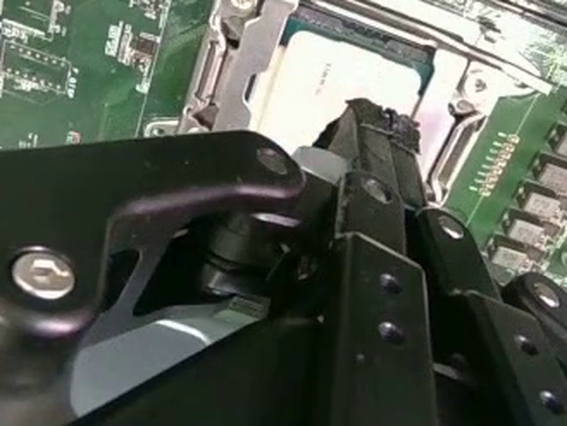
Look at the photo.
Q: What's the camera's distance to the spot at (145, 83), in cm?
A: 20.4 centimeters
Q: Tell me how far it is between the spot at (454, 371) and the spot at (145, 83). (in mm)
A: 141 millimeters
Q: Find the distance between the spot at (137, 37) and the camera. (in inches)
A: 7.7 inches
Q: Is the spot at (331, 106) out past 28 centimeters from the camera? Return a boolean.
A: false
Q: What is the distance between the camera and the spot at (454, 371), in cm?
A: 9.3 centimeters
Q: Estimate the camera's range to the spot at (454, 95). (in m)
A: 0.190 meters
